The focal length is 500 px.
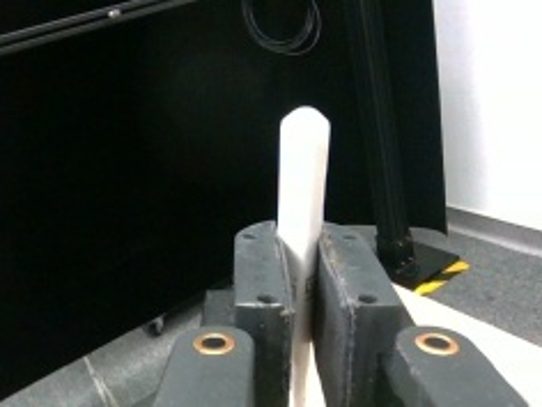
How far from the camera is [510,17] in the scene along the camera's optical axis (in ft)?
4.817

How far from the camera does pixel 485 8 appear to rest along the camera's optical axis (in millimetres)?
1519

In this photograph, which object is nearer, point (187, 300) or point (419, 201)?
point (419, 201)

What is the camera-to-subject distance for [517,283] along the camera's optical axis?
153.1 centimetres

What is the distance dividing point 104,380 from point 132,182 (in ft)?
2.099

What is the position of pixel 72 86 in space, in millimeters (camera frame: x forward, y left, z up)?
(1256, 502, 295)

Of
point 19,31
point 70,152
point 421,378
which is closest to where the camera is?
point 421,378

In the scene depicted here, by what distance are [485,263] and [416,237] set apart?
12.05 inches

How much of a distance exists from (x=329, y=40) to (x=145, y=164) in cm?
70.3

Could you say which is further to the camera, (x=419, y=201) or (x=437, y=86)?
(x=419, y=201)

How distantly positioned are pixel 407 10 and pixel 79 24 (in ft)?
2.846

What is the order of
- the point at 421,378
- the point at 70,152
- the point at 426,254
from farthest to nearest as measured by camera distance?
the point at 426,254
the point at 70,152
the point at 421,378

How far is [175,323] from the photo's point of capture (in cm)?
173.6

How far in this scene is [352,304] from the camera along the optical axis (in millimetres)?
76

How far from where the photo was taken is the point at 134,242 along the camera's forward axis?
1.484 meters

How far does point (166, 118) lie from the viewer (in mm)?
1422

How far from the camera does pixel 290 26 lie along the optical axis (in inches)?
61.10

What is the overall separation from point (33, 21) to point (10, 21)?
0.049 m

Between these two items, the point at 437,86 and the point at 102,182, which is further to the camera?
the point at 437,86

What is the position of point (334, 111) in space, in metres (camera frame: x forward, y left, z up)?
(1.717, -0.212, 0.308)

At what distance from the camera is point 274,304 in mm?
75

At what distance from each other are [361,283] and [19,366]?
1.566m

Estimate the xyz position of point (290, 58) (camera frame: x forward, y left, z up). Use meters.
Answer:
(1.581, -0.059, 0.448)
